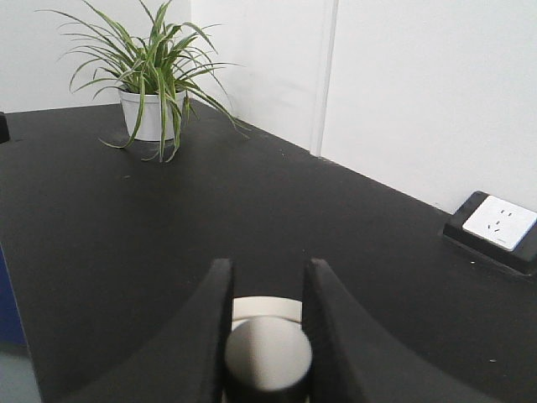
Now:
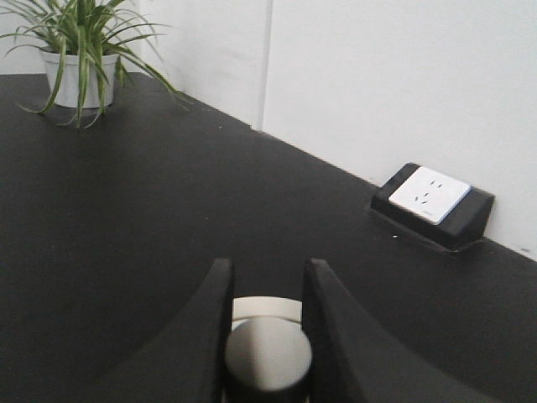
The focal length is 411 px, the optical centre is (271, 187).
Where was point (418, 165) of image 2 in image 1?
[486, 194]
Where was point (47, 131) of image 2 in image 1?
[136, 166]
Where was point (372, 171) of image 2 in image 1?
[439, 198]
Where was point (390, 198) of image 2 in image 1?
[464, 226]
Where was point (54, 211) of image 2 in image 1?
[175, 246]
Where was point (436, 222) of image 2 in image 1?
[510, 249]
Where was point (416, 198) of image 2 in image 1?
[489, 226]
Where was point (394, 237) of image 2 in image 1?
[471, 262]
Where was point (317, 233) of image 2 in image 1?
[403, 261]
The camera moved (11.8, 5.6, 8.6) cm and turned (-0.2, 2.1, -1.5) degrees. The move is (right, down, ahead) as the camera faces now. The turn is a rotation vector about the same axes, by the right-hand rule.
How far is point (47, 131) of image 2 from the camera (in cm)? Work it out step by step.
Match in image 1: (136, 166)
Lens distortion: small
With the camera's turn undone = (136, 166) rotated by (0.2, -2.1, 1.5) degrees = (120, 161)
Disparity in x = 120 - 47 = 73 px
Pixels from centre = 120 - 271 = -151 px
Depth = (focal length * move right - pixels from centre * move ahead) / disparity = (411 * 11.8 - (-151) * 8.6) / 73 = (4849.8 - (-1298.6)) / 73 = 6148.4 / 73 = 84.2 cm
